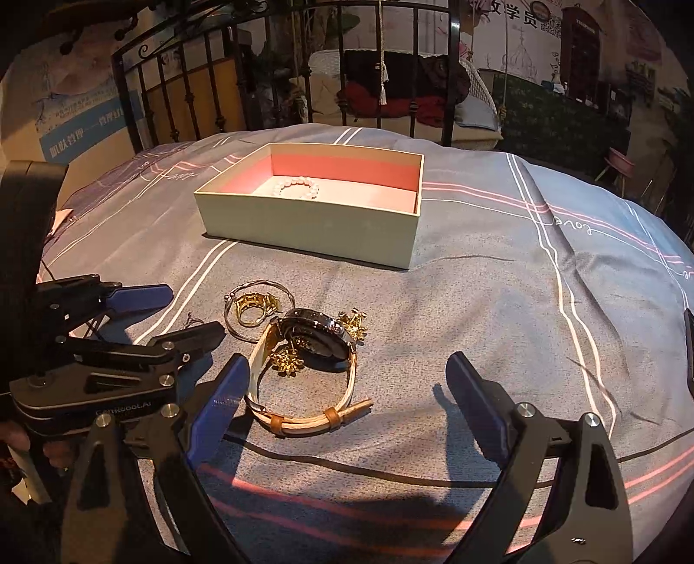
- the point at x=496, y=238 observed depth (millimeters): 223
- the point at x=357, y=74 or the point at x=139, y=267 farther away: point at x=357, y=74
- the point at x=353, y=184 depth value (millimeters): 309
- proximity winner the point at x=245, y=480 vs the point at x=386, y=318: point at x=245, y=480
